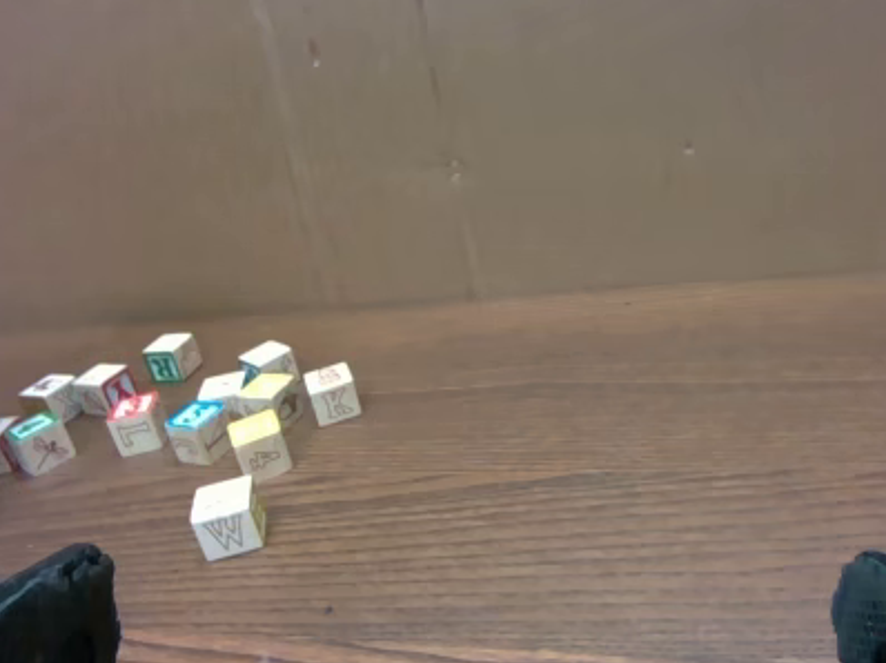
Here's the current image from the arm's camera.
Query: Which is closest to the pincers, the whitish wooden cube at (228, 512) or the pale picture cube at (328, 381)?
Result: The whitish wooden cube
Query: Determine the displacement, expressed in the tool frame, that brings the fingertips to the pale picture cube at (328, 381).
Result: Left 11.5 cm, down 17.1 cm and forward 36.0 cm
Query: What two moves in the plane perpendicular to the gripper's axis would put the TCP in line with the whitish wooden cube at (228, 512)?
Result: Left 14.1 cm and down 17.8 cm
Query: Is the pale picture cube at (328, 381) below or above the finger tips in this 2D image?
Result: Above
